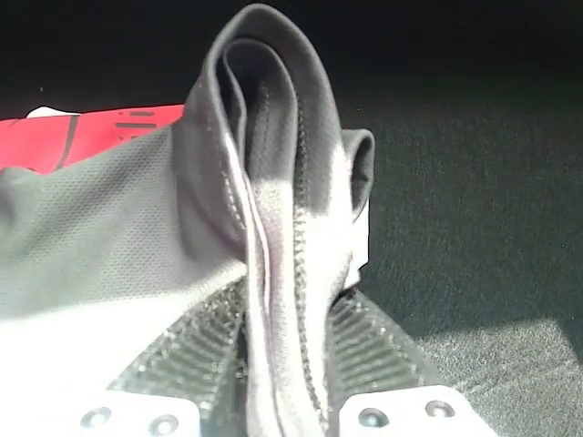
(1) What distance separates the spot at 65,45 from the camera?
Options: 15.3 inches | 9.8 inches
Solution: 9.8 inches
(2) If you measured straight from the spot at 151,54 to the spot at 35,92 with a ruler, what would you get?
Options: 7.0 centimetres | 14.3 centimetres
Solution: 7.0 centimetres
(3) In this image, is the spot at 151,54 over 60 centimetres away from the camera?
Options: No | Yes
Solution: No
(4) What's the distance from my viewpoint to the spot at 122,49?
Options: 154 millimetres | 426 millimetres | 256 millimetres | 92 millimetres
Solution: 256 millimetres
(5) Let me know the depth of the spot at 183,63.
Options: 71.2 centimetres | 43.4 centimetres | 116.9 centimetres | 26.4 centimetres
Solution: 26.4 centimetres
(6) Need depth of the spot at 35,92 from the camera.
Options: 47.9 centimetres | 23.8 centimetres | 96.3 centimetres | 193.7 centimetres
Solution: 23.8 centimetres
